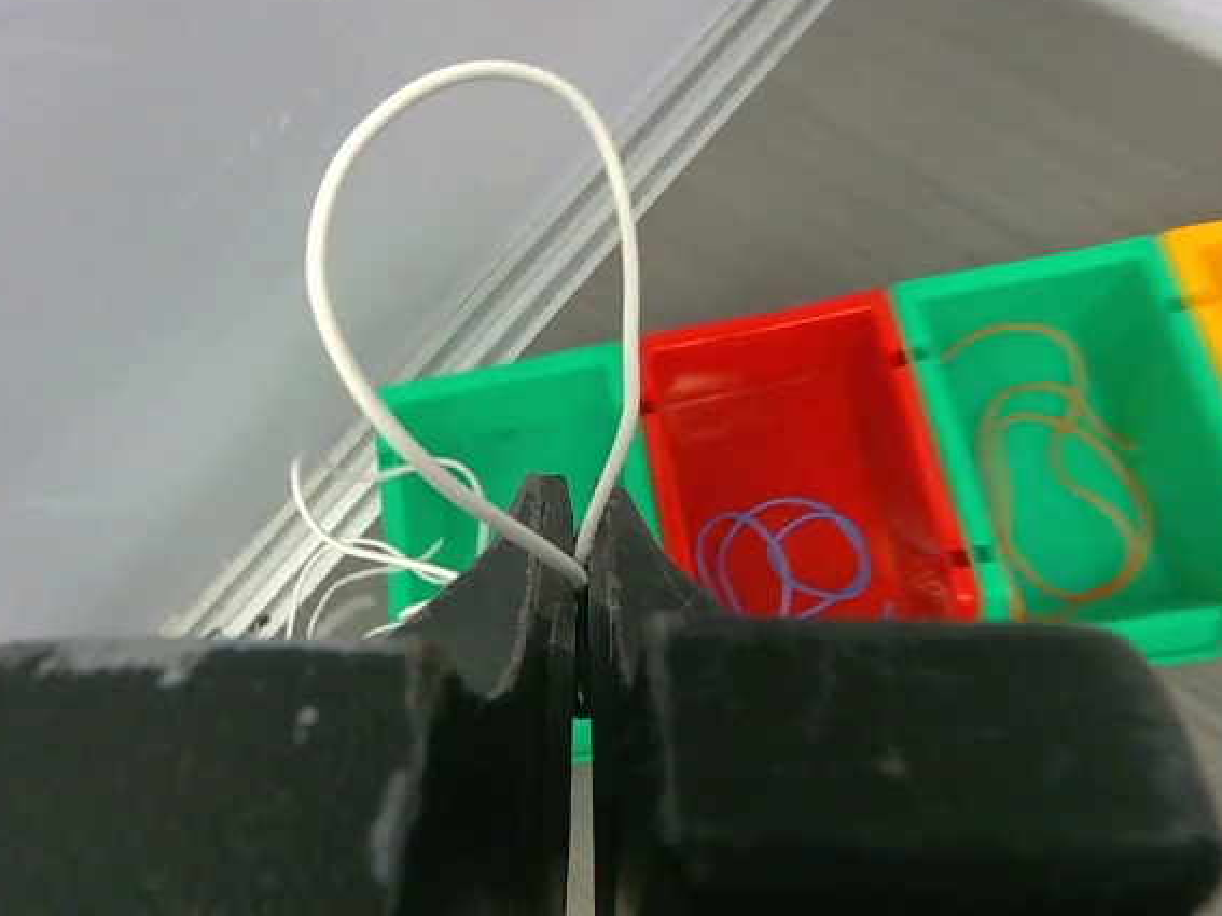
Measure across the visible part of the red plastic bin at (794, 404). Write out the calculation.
True size ≈ 11.8 cm
Edge pixels: (659, 505), (934, 453)
Size in pixels = √((934 - 659)² + (505 - 453)²) = 280 px
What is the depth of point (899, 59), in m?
0.51
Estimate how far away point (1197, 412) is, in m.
0.36
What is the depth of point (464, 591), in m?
0.10
